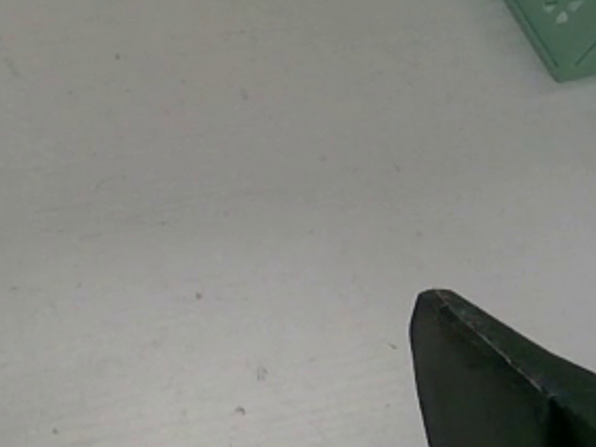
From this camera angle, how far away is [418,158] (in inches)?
17.92

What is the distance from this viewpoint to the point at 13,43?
0.41 meters

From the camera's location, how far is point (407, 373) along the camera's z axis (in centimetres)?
39.6

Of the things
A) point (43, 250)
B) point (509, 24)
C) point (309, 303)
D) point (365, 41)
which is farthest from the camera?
point (509, 24)

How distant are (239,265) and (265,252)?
0.01m

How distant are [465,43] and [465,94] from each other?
0.126 feet

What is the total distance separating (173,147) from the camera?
41.5 cm

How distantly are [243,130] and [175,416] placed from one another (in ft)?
0.50

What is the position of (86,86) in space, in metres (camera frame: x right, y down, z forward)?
(-0.108, -0.070, 0.417)

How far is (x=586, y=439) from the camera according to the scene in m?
0.08

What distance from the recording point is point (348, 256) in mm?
416

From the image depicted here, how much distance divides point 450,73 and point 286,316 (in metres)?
0.19

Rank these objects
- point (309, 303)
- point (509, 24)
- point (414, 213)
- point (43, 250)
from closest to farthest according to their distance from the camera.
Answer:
point (43, 250) → point (309, 303) → point (414, 213) → point (509, 24)

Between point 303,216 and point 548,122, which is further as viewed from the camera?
point 548,122

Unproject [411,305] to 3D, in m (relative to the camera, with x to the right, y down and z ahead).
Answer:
(0.054, 0.040, 0.413)

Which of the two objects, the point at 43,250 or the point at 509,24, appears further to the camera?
the point at 509,24

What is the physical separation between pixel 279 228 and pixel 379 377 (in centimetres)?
8.5

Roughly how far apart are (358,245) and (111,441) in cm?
15.4

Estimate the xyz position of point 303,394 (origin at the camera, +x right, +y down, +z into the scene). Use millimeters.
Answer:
(2, 76, 377)

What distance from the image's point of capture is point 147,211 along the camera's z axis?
39.5 centimetres

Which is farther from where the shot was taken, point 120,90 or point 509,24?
point 509,24

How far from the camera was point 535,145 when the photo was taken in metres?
0.48

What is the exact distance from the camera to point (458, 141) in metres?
0.47
